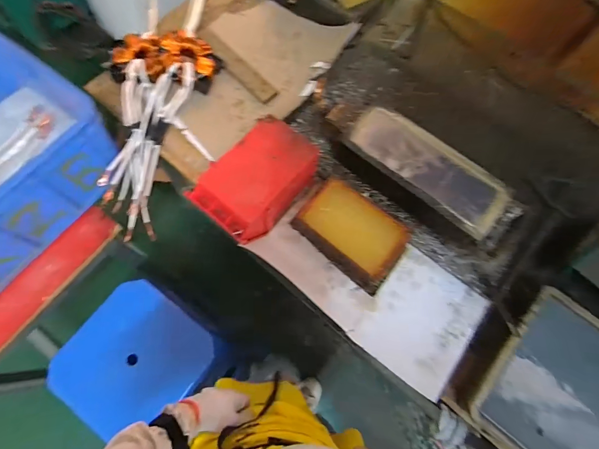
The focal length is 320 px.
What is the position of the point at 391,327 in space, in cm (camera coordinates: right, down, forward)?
(18.3, 20.8, 64.3)

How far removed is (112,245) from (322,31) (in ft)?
2.582

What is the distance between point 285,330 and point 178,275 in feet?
1.753

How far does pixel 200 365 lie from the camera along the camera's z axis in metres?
0.694

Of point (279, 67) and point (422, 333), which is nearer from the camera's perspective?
point (422, 333)

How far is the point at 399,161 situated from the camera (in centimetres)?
69.8

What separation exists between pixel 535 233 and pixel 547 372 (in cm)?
89.4

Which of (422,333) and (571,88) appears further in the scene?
(571,88)

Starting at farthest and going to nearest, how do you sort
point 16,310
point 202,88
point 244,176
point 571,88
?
1. point 571,88
2. point 202,88
3. point 16,310
4. point 244,176

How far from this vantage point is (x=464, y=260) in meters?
0.672

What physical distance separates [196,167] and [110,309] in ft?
1.288

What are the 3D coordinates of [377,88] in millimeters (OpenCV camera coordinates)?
(202, -352, 867)

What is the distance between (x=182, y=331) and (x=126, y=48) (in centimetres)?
73.3

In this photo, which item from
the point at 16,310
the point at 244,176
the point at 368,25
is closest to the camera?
the point at 244,176

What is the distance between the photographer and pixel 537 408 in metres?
1.441

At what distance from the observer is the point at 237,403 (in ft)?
1.720

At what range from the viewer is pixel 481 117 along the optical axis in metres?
0.914

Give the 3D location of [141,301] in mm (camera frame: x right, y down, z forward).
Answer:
(-378, 186, 744)

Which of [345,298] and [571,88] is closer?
[345,298]

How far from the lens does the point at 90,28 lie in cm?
175.2

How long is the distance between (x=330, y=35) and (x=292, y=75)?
150 millimetres

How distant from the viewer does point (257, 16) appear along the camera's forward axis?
3.152 feet

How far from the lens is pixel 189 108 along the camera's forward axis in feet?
2.733
